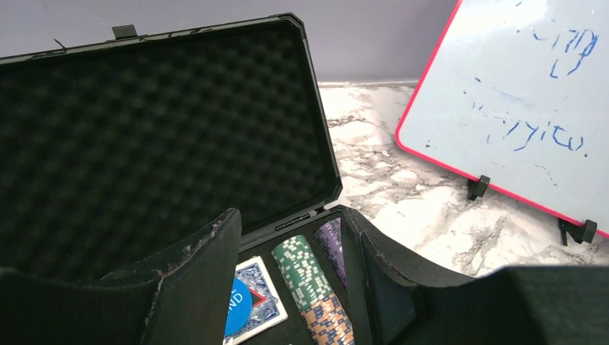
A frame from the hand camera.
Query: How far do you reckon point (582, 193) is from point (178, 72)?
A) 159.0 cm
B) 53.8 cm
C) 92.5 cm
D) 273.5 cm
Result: B
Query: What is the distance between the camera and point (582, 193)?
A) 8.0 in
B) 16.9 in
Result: B
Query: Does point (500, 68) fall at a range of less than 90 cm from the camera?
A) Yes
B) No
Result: A
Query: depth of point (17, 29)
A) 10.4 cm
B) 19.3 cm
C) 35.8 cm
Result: C
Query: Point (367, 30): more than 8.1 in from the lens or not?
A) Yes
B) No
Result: A
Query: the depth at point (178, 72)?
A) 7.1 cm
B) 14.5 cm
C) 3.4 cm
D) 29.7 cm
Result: D
